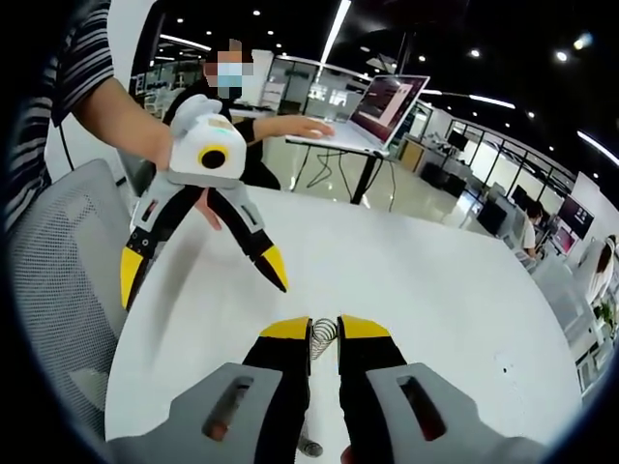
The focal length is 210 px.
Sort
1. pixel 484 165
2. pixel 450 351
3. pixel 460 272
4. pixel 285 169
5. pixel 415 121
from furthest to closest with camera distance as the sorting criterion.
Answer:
pixel 415 121 > pixel 484 165 > pixel 285 169 > pixel 460 272 > pixel 450 351

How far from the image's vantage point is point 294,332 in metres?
0.090

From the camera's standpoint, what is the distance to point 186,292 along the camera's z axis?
0.716 ft

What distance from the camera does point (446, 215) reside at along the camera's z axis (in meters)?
3.095

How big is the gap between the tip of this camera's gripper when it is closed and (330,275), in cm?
18.9

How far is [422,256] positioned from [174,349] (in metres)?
0.478

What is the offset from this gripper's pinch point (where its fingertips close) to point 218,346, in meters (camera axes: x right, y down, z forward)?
(-0.113, 0.067, 0.053)

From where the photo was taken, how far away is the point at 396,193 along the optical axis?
3.156 meters

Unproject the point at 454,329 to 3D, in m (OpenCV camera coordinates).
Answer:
(0.235, 0.172, 0.263)

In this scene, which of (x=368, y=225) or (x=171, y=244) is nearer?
(x=171, y=244)

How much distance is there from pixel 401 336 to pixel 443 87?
244.41 inches

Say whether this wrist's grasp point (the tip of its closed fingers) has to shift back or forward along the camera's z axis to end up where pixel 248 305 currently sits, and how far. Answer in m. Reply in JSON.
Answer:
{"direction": "forward", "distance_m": 0.109}

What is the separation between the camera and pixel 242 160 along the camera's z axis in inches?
7.00

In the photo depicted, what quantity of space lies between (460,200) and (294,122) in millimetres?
5334

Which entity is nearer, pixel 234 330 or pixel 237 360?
pixel 237 360

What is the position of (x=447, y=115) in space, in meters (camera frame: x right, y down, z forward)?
(3.876, -3.396, 4.516)

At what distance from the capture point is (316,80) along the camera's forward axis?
4.340 metres

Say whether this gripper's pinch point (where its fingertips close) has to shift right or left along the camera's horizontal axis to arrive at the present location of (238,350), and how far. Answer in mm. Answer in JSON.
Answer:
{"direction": "left", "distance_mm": 90}

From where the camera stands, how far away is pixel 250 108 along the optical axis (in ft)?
5.585

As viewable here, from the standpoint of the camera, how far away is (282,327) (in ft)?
0.307

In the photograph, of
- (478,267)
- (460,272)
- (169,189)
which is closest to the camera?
(169,189)

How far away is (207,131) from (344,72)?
5789mm

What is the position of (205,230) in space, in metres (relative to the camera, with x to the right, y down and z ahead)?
(-0.196, 0.003, 0.321)

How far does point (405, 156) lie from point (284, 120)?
4893 mm

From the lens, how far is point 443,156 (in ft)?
13.483

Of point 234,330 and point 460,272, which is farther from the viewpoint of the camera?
point 460,272

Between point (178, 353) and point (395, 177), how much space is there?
4.286m
